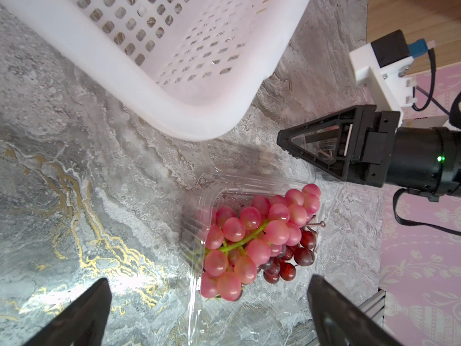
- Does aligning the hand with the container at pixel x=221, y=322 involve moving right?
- Yes
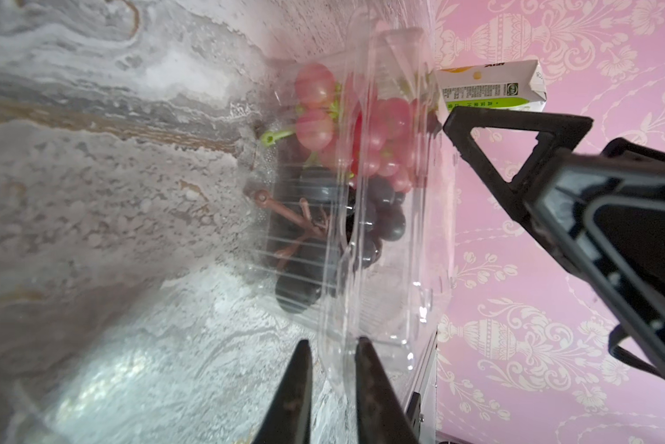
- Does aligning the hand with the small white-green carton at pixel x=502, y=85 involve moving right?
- Yes
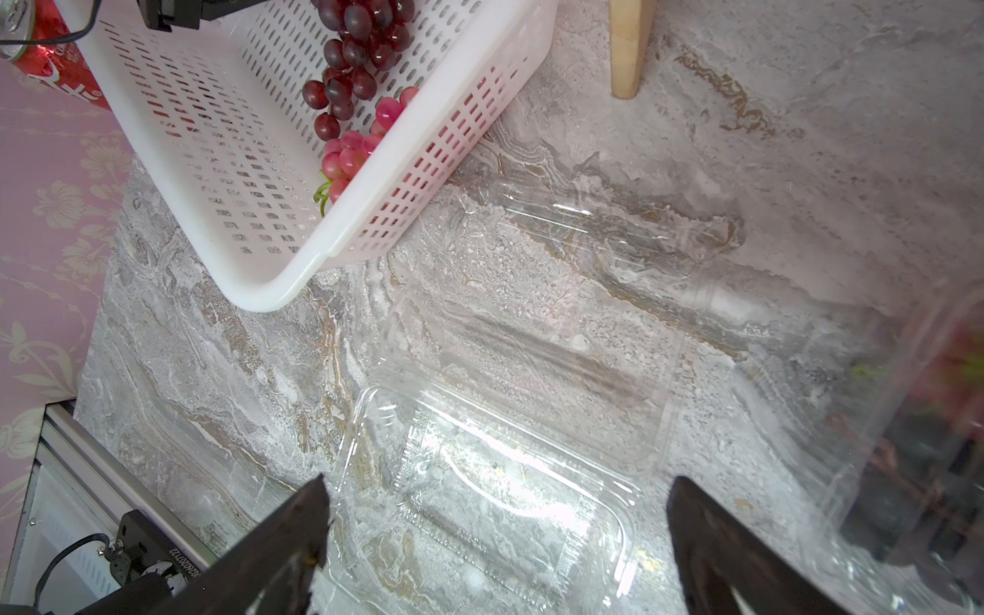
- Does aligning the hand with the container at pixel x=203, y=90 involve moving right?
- No
